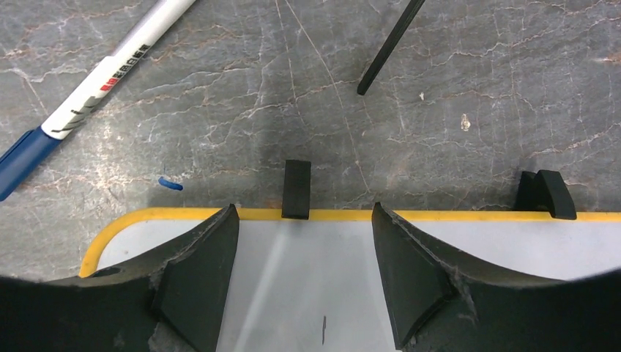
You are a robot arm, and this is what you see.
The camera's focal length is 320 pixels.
Along the optical axis, point (548, 25) lies beyond point (296, 168) by 2.6 cm.
From where the picture was taken, point (381, 338) is about 16.0 cm away.
Relative to the camera, point (355, 273) sits at a depth of 15.7 cm.
The distance between the lens and point (443, 203) is 20.2 cm.
The image puts point (436, 262) at a depth of 8.2 cm.
Point (319, 94) appears at a camera distance of 17.2 cm.
